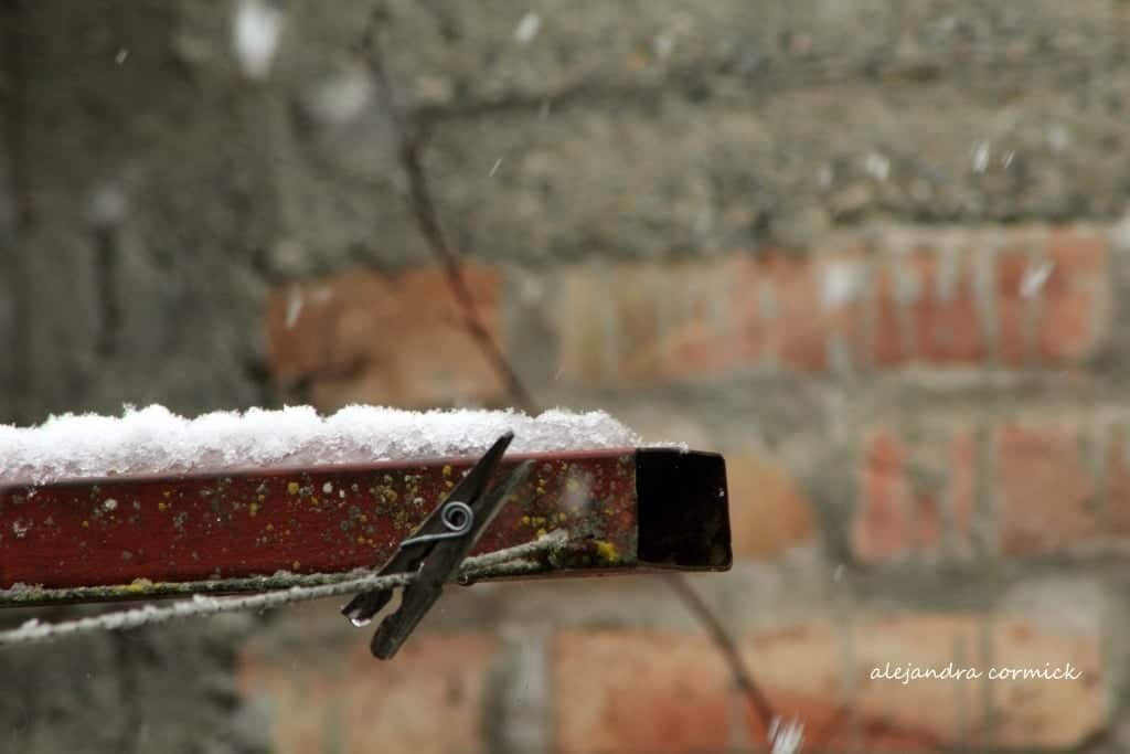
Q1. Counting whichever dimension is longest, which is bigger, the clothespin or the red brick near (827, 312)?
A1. the red brick

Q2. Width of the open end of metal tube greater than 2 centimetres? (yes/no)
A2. yes

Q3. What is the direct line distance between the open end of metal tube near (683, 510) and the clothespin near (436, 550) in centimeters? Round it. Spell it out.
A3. seven centimetres

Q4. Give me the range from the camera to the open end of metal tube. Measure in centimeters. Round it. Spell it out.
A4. fifty-three centimetres

